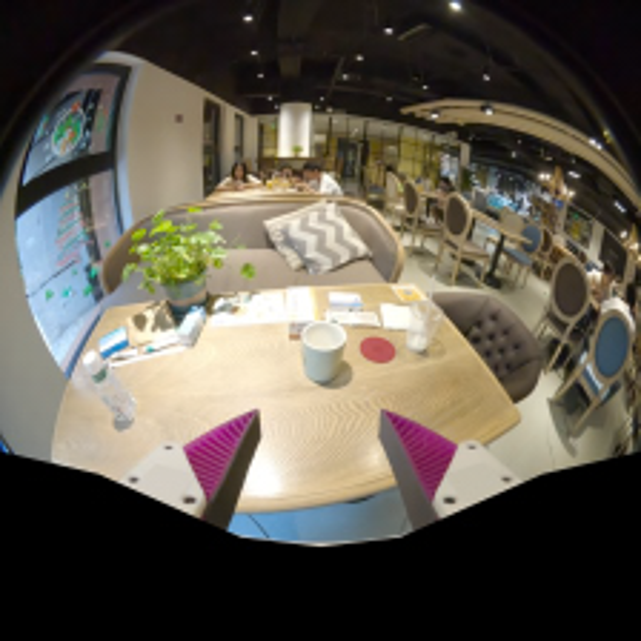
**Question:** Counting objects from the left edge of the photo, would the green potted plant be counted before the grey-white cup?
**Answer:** yes

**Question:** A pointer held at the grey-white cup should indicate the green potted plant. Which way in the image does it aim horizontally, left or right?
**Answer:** left

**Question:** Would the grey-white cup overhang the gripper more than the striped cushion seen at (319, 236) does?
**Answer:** no

